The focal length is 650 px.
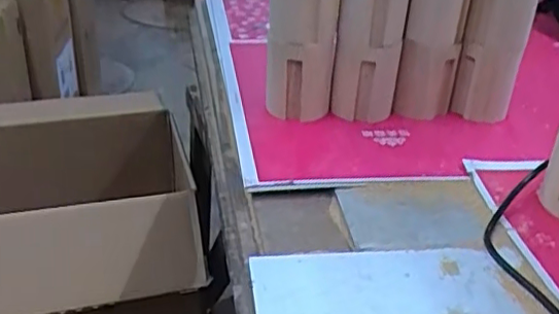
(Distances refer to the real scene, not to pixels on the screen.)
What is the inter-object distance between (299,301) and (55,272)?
0.441m

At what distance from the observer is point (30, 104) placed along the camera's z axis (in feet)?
3.805

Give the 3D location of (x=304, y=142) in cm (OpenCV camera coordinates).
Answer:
(2.9, -1.7, 76.6)

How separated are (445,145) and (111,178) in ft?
2.254

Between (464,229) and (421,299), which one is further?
(464,229)

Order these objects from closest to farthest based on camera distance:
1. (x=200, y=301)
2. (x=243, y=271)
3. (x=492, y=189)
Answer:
(x=243, y=271) < (x=492, y=189) < (x=200, y=301)

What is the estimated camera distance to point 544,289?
1.859 feet

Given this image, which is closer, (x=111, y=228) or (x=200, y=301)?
(x=111, y=228)

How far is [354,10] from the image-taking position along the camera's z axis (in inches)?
31.66

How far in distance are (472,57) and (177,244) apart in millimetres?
459

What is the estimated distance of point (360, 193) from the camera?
68.4cm

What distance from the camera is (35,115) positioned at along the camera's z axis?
1121 millimetres

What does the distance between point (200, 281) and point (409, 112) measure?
35.3 centimetres

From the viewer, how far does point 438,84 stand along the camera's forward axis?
837mm

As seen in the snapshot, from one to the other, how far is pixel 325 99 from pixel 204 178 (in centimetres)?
39.4

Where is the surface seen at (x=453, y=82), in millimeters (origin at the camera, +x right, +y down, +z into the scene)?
(230, -98, 844)

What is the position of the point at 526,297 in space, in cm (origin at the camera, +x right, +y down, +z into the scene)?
(21.4, 12.1, 55.8)

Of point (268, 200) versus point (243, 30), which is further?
point (243, 30)

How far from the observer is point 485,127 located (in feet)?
2.817

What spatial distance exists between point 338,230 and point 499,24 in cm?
35.6

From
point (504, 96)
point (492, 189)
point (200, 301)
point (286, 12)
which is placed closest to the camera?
point (492, 189)

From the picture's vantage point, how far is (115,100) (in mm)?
1125

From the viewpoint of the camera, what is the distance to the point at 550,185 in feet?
2.169
